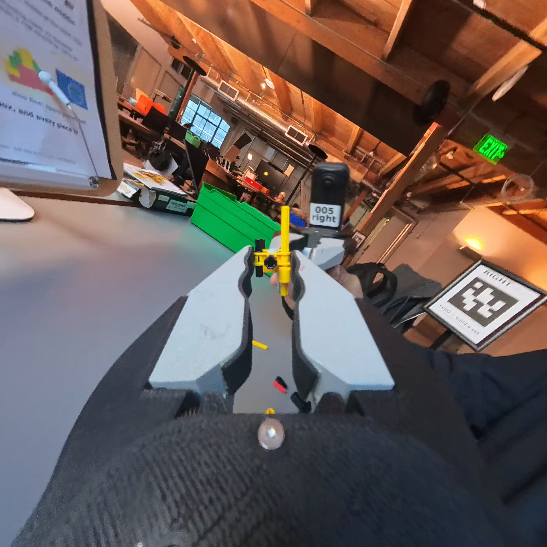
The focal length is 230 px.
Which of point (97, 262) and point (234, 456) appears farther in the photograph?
point (97, 262)

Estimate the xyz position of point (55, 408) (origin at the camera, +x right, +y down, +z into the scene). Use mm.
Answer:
(-129, 79, 135)

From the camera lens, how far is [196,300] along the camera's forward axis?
9.2 centimetres

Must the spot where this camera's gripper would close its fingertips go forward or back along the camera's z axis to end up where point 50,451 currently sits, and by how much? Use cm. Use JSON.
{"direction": "back", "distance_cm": 3.2}

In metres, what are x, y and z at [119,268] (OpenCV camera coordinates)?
(-0.183, -0.006, 0.274)

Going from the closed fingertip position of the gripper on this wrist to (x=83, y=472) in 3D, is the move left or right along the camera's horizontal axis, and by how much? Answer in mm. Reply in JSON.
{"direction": "left", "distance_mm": 39}

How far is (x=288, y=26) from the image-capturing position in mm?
3420

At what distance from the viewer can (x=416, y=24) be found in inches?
108.99

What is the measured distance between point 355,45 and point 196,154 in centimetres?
380.5

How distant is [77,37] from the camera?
23.7 cm

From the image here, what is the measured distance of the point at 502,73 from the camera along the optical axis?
2.402 m

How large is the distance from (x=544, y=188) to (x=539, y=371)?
181.58 inches

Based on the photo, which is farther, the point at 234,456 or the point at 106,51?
the point at 106,51

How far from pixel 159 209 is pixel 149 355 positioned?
525 millimetres

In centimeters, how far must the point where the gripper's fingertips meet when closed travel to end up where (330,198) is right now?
17.5

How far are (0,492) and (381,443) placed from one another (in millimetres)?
164

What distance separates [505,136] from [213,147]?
4105 millimetres

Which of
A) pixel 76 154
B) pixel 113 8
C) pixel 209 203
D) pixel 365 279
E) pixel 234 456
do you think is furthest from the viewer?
pixel 113 8

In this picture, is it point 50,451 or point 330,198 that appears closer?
point 50,451

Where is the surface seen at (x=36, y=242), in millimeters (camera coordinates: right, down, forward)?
(-244, -32, 237)

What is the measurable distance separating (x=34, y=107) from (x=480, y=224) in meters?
6.265

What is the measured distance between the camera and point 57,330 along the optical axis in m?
0.173

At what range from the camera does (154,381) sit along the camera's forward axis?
0.209 ft

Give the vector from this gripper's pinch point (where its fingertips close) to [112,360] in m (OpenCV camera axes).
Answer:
(-0.124, 0.082, 0.025)

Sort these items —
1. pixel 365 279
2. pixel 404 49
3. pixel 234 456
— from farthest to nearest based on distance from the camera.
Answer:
pixel 404 49
pixel 365 279
pixel 234 456

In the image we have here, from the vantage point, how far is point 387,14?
2.862 meters

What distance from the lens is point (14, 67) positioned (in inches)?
7.43
